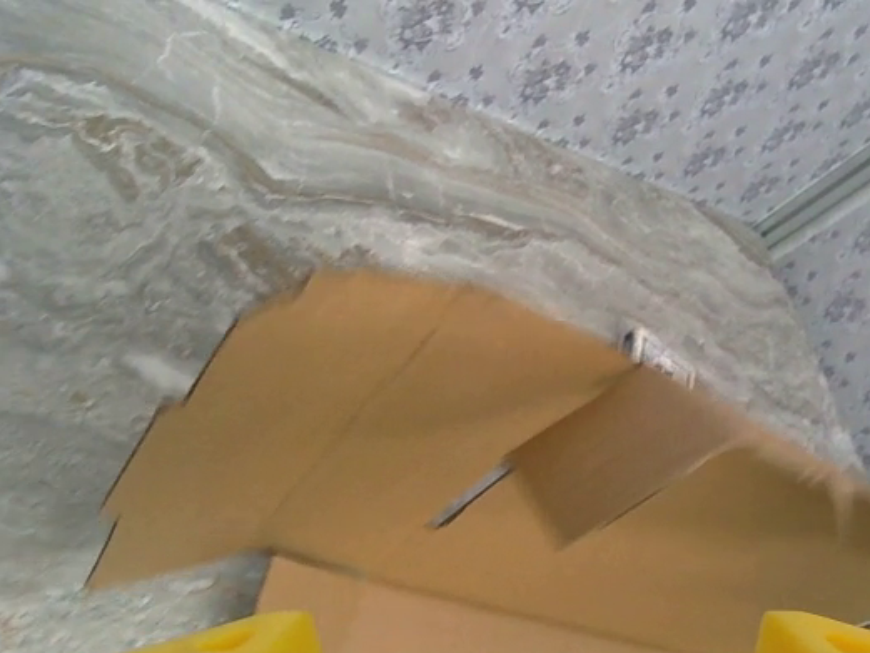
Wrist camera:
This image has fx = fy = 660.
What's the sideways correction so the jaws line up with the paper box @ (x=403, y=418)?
3.8 cm to the left
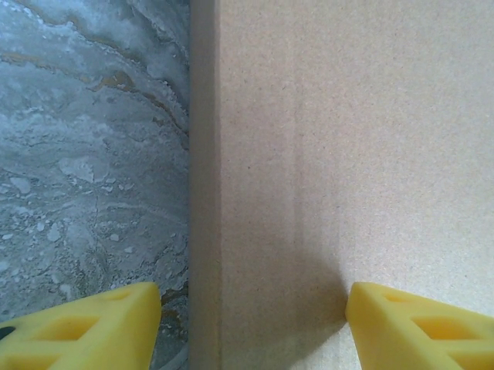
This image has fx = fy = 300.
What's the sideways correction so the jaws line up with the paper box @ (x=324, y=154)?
2.2 cm to the right
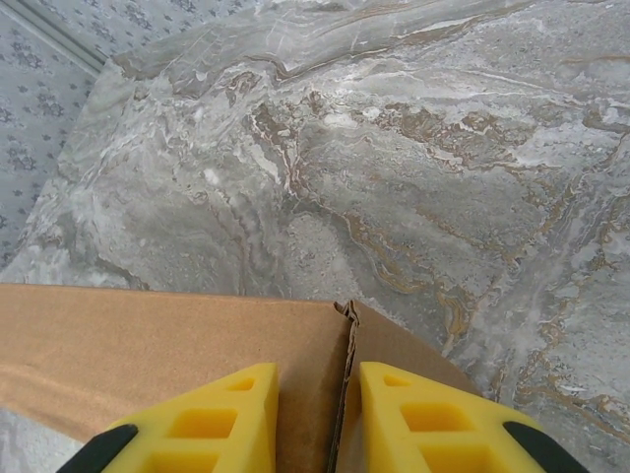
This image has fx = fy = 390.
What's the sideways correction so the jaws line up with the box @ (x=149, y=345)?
5.6 cm to the left
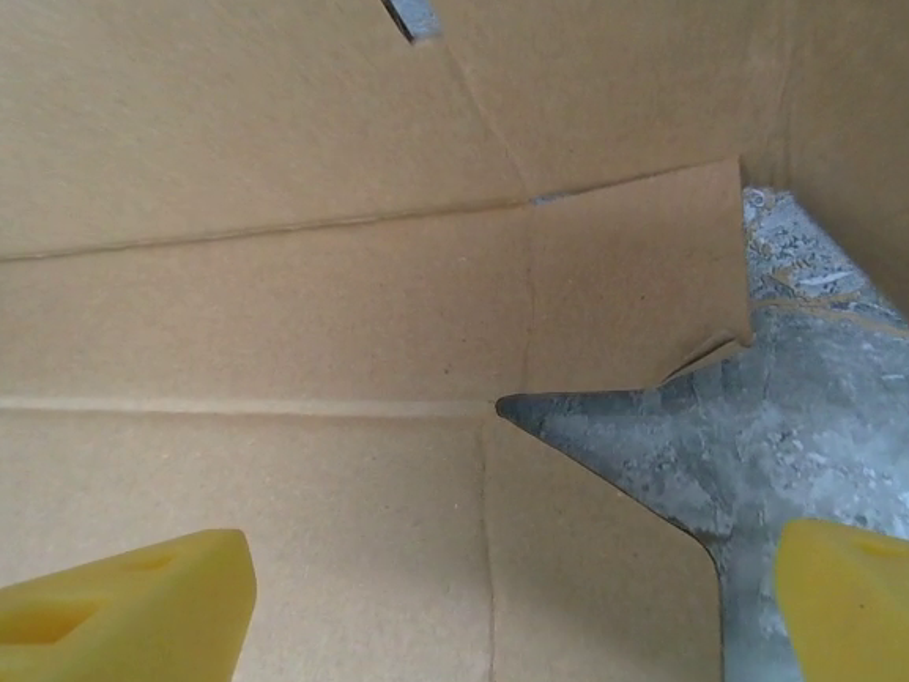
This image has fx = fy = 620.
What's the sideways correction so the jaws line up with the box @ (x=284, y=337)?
6.7 cm to the left
